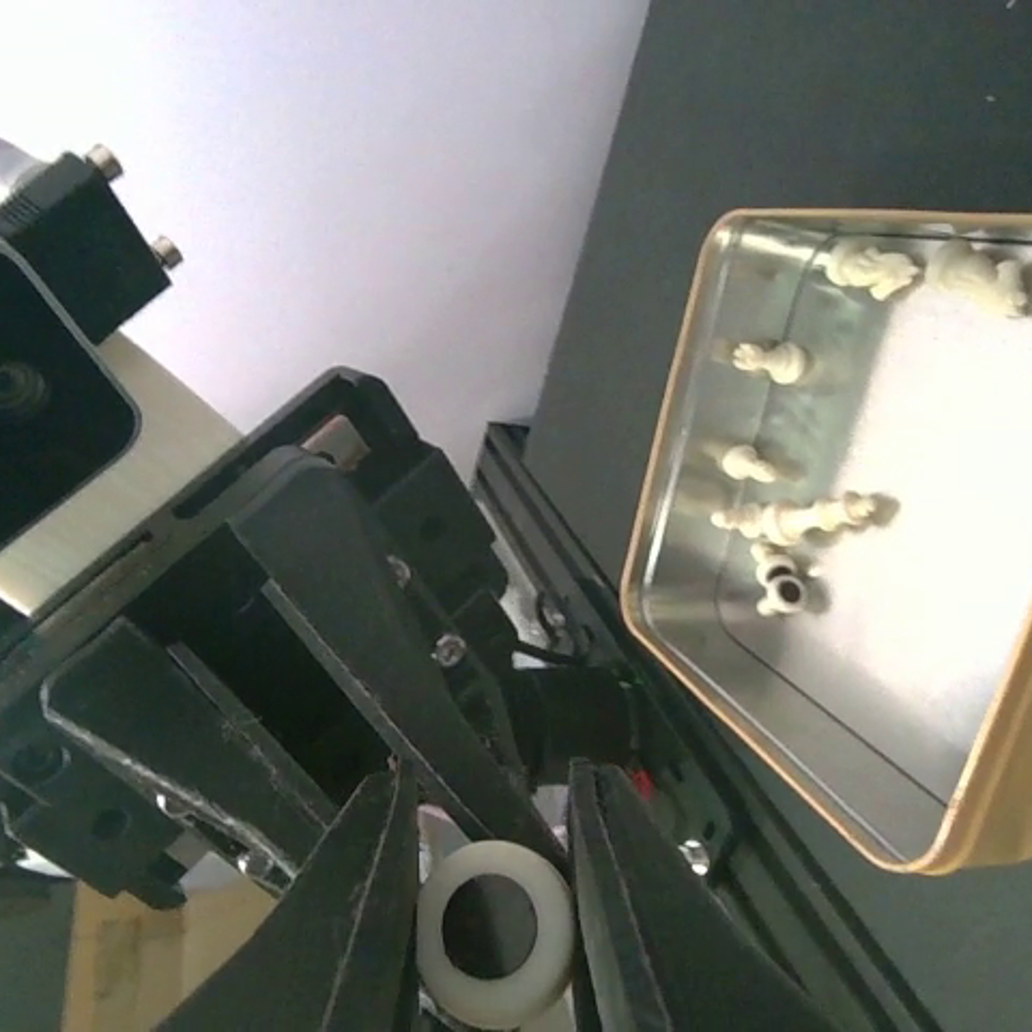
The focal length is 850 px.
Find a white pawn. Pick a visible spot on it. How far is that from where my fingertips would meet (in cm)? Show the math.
Where the fingertips would meet: at (493, 811), depth ≈ 9.6 cm
White pawn: at (962, 269), depth ≈ 27.0 cm
Forward = object depth − fingertip depth = 27.0 − 9.6 = 17.4 cm
Right of the fingertips ≈ 15.7 cm
Down from the fingertips ≈ -11.4 cm
Distance = √(forward² + right² + down²) = √(17.4² + 15.7² + (-11.4)²) = 26.1 cm
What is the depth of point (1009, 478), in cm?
26.8
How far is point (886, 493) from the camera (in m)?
0.32
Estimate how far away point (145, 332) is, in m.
0.60
